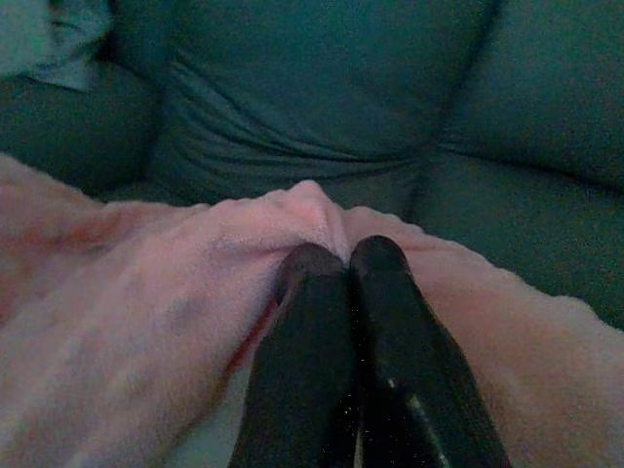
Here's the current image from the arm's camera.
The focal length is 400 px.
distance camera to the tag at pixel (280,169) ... Not found.
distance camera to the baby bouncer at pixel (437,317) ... Not in frame.
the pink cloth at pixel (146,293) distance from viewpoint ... 99 mm.
